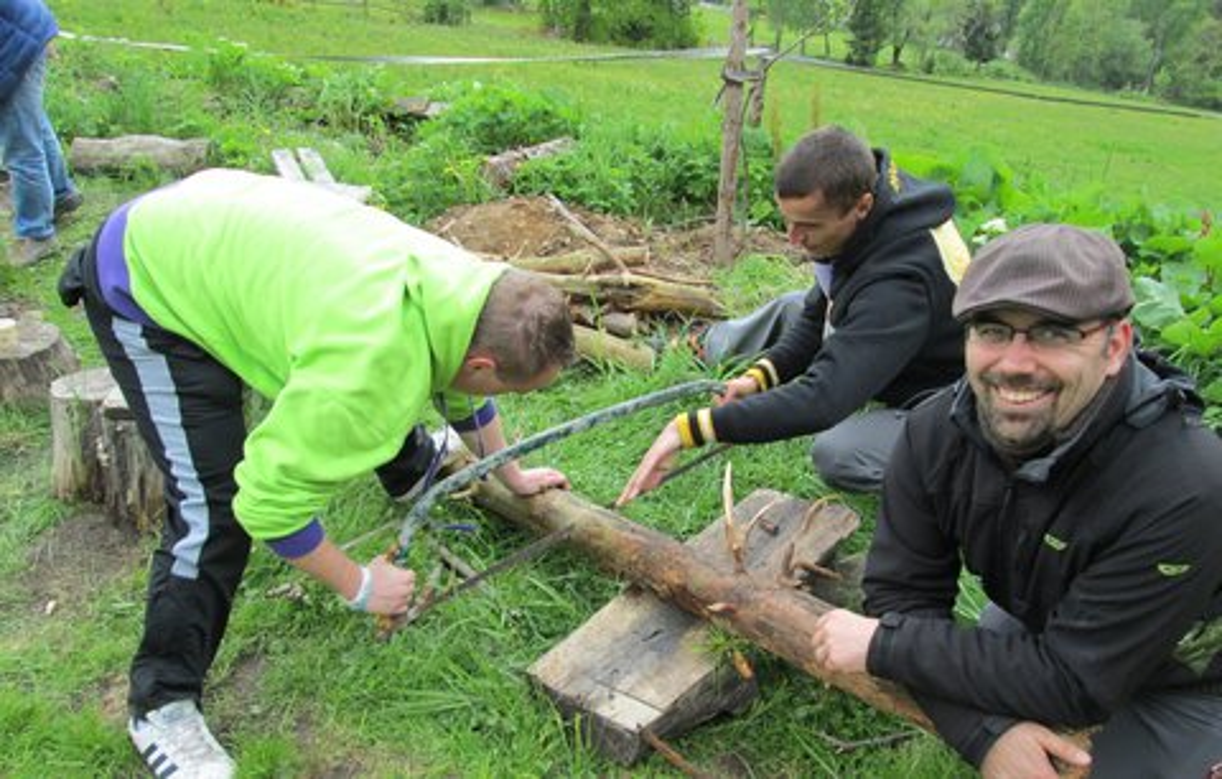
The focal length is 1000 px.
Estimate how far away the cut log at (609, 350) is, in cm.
477.7
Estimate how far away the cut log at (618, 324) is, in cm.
498.0
